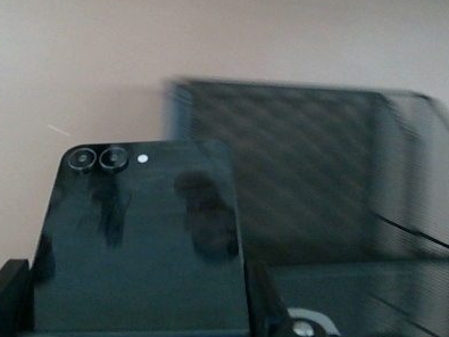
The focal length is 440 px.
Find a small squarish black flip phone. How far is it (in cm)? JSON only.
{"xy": [135, 270], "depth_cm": 14.0}
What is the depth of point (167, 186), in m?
0.162
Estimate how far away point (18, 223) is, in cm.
41.9
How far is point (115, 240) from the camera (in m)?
0.147
